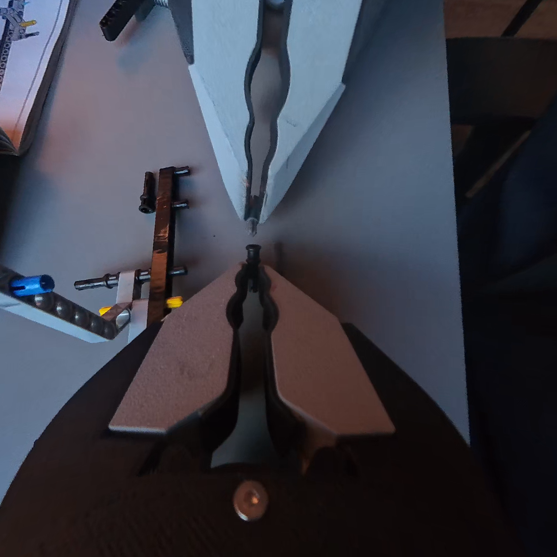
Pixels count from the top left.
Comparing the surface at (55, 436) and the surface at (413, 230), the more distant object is the surface at (413, 230).
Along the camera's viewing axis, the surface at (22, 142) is 16.4 centimeters out.
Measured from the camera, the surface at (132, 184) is 16.7 centimeters away.
